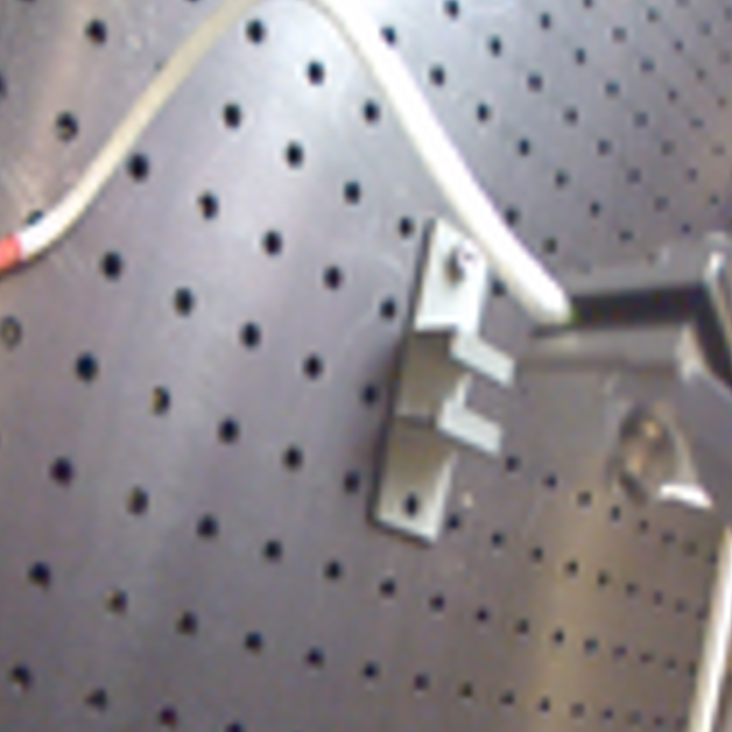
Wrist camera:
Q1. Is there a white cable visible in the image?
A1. Yes, a white cable is visible.

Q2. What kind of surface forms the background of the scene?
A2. A grey perforated metal surface.

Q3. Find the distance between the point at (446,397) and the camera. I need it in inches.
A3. That's 10.6 inches.

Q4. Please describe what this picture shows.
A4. A light-coloured metal piece with two protruding tabs sits against a grey surface full of small holes, with pale cables and a dark grey object nearby.

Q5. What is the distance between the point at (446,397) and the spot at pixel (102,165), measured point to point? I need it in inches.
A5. Looks like 5.4 inches.

